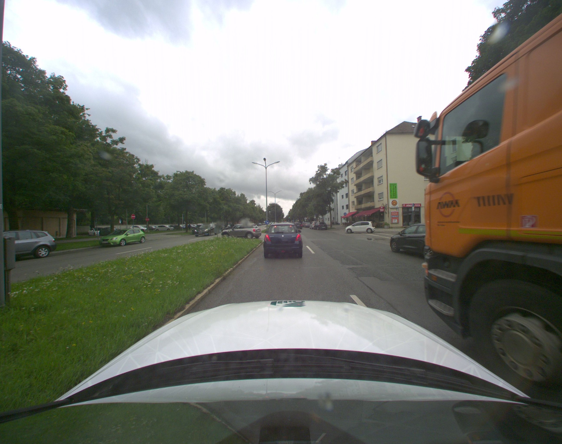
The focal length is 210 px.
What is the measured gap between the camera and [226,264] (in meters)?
6.45

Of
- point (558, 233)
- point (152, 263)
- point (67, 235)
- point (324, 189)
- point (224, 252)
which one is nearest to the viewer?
point (558, 233)

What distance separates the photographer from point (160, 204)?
4050 cm

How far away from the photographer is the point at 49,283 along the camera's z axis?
459cm

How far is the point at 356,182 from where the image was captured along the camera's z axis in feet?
150

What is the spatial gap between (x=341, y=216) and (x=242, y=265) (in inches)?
2171

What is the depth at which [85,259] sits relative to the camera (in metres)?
10.5

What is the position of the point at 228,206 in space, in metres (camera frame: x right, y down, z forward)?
(-14.77, -3.74, 54.80)

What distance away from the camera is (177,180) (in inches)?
1443

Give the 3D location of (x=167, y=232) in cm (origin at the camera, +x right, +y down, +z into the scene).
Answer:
(-2233, 228, 3999)

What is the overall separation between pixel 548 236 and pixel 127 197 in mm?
29887

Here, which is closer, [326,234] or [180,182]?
[326,234]

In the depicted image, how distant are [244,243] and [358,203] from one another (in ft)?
131

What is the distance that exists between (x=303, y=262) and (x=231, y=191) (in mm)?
57285

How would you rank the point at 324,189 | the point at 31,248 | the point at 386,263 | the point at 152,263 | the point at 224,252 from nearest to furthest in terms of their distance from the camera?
1. the point at 152,263
2. the point at 386,263
3. the point at 224,252
4. the point at 31,248
5. the point at 324,189

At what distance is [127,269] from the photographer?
6.09 m

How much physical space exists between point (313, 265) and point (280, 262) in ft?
4.52

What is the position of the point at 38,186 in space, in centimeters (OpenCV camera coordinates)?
(-1984, -276, 1693)

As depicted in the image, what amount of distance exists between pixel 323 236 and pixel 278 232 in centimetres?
1382

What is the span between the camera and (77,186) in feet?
53.0

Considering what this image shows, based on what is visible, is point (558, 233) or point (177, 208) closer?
point (558, 233)

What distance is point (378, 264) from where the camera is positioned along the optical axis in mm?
7410

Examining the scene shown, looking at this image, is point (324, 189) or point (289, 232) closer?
point (289, 232)
